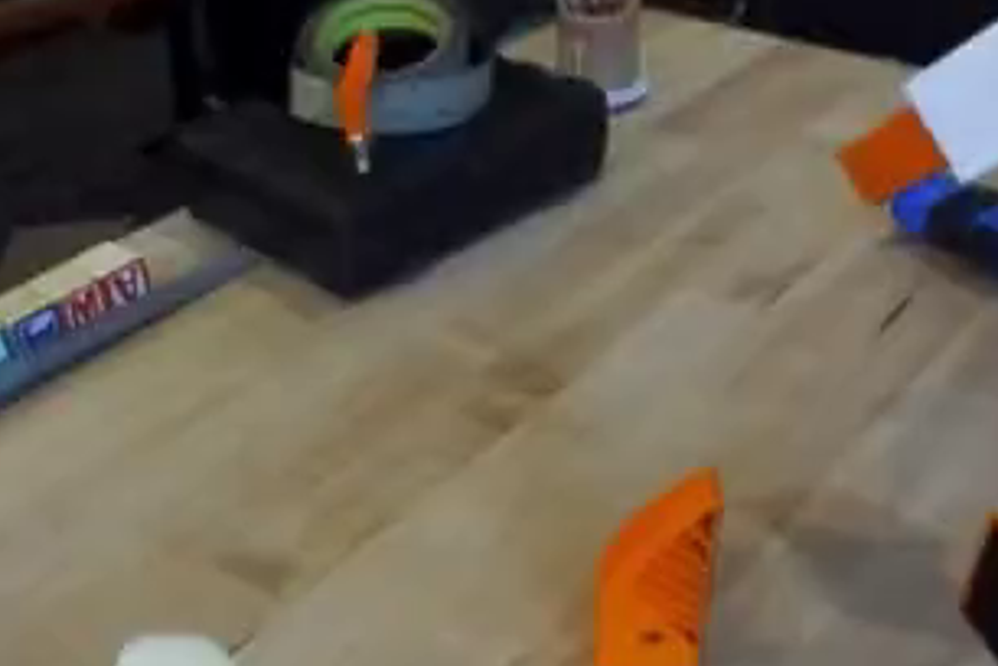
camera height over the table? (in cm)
35.3 cm
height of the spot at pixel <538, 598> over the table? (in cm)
0.0 cm
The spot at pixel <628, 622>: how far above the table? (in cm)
2.8 cm
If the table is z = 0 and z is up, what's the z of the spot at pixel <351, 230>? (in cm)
4.6 cm
